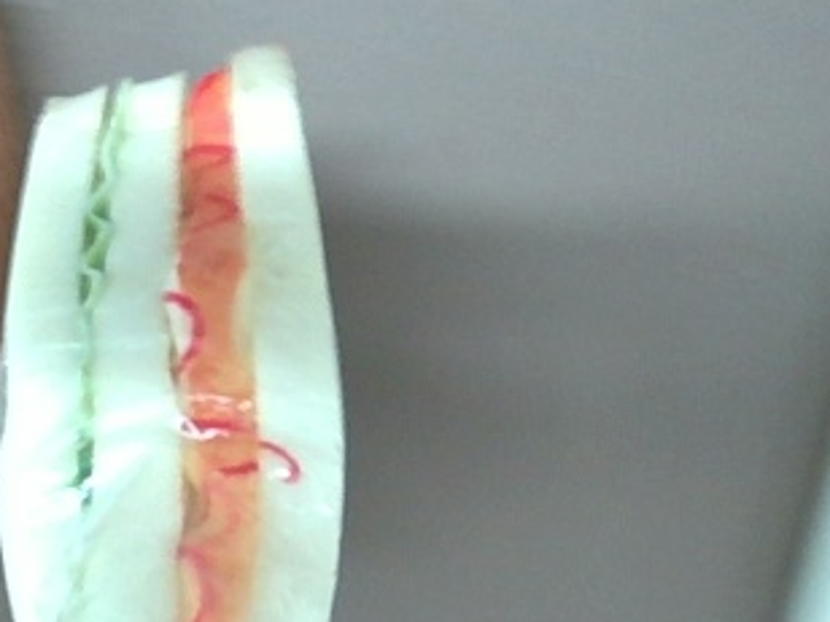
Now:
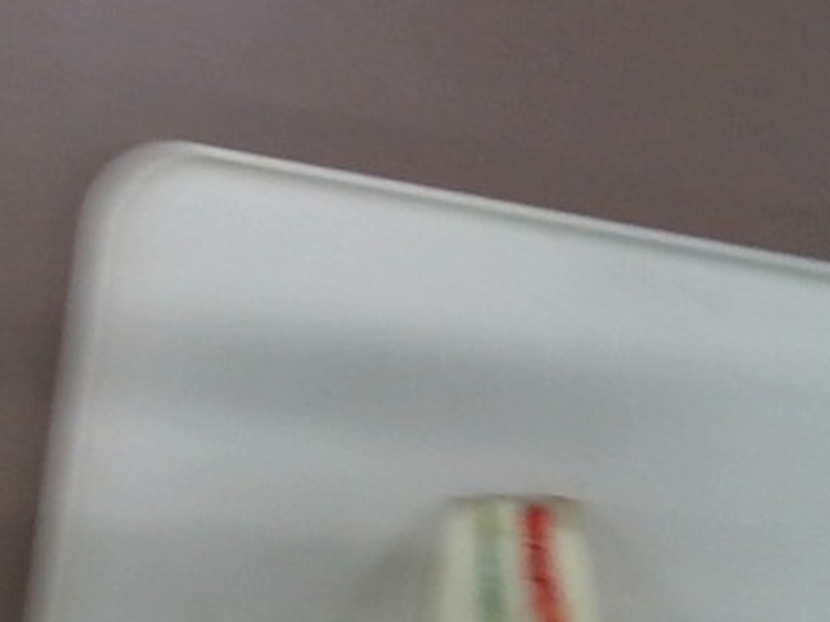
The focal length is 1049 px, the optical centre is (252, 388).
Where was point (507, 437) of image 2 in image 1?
out of view
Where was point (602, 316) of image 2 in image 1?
out of view
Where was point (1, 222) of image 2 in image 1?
[790, 220]
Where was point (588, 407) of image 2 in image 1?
out of view
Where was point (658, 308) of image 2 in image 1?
out of view
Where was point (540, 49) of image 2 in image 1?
out of view
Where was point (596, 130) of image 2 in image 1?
out of view
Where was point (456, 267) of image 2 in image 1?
out of view
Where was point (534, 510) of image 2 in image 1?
out of view
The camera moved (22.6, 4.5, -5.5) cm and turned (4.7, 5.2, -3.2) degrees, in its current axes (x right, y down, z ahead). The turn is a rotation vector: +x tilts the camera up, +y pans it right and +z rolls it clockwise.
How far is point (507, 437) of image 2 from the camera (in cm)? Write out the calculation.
Match in image 1: out of view, so can't triangulate
Depth ≈ 39.8 cm
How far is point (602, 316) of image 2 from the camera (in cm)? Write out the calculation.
Match in image 1: out of view, so can't triangulate
Depth ≈ 38.7 cm
